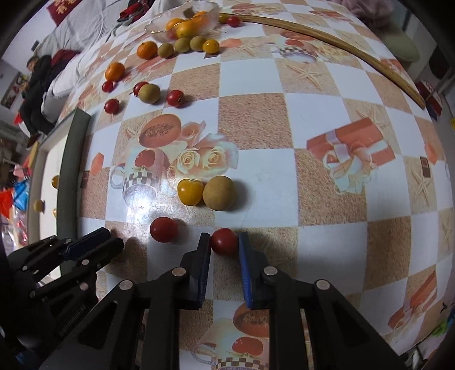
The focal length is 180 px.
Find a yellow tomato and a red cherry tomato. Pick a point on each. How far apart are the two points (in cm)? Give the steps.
Yellow tomato: pixel (190, 192), depth ≈ 12.8 cm
Red cherry tomato: pixel (224, 241), depth ≈ 11.2 cm
Difference in the image plane ≈ 4.1 cm
Depth difference = 12.8 - 11.2 = 1.6 cm
Distance = √(difference in the image plane² + depth difference²) = √(4.1² + 1.6²) = 4.4 cm
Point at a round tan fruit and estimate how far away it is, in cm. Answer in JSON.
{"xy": [218, 193], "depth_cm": 11.9}
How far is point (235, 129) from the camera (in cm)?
14.8
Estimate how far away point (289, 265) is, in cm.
11.9
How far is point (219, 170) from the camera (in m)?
0.14
